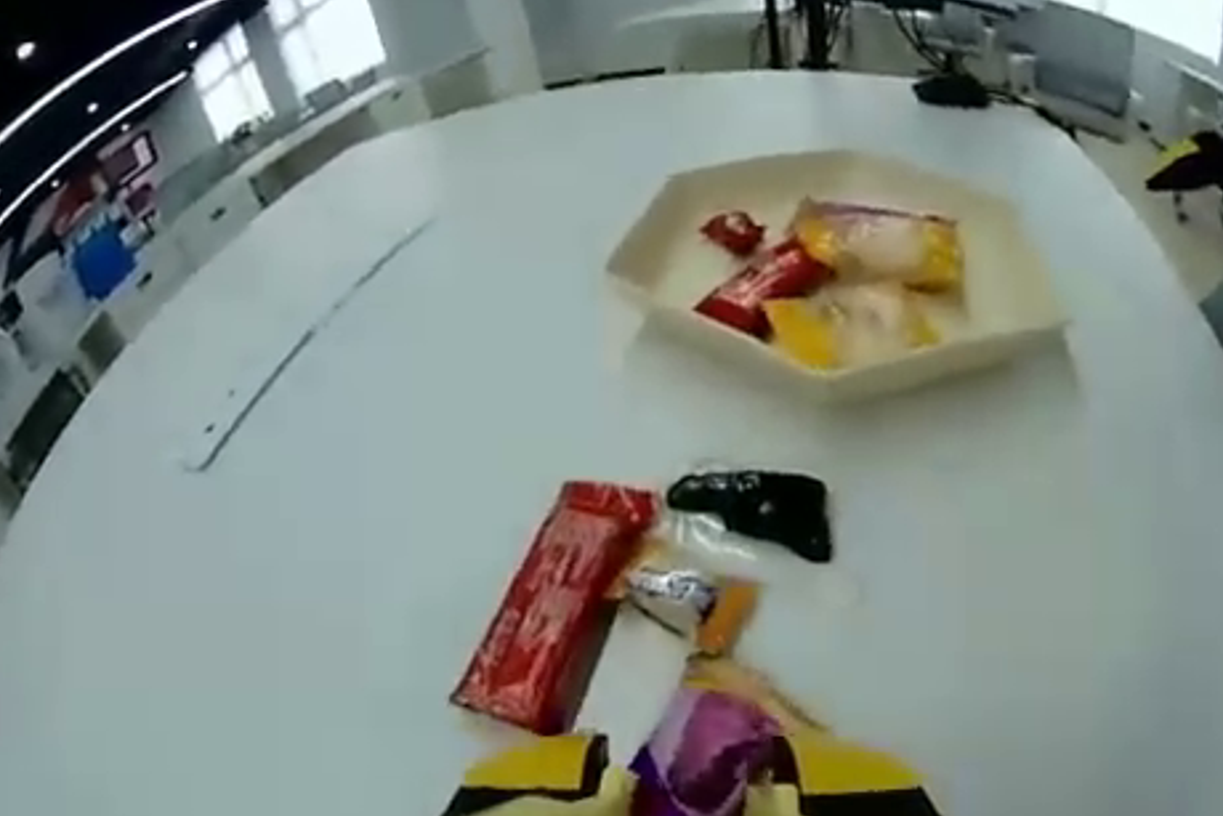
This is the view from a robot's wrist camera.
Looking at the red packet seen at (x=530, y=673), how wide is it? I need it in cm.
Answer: 3.1 centimetres
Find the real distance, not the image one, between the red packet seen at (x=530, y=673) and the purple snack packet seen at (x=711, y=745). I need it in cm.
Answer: 5.3 centimetres
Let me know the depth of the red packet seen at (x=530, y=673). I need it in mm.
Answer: 141 millimetres
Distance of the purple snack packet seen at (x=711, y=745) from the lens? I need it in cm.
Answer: 11.9 centimetres
